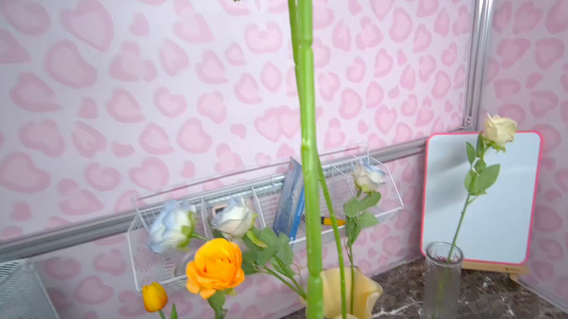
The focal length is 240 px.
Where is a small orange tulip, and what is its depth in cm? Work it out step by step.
Pixel: (154, 293)
Opposite edges: (150, 284), (158, 309)
Apparent span = √((158 − 150)² + (309 − 284)²) = 26 px
Actual span ≈ 4.1 cm
Depth = focal length × actual span ÷ apparent span = 240 × 4.1 ÷ 26 = 37.8 cm
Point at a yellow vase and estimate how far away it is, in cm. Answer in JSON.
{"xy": [369, 290], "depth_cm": 46.6}
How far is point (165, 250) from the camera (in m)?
0.36
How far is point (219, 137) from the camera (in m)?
0.55
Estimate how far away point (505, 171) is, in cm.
65.8
